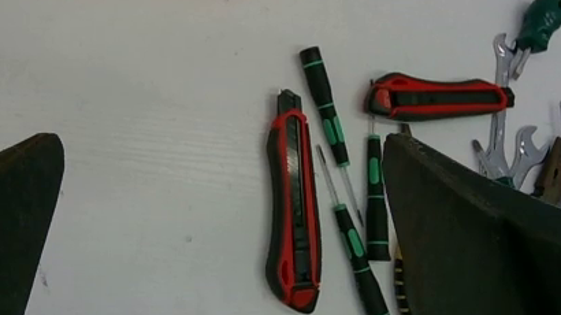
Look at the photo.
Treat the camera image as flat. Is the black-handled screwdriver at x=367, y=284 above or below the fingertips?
below
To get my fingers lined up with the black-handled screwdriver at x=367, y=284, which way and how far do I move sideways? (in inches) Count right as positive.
3.9
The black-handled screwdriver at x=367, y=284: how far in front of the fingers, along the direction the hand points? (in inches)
2.1
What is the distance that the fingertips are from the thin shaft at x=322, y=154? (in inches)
11.0
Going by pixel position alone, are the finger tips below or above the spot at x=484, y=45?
below
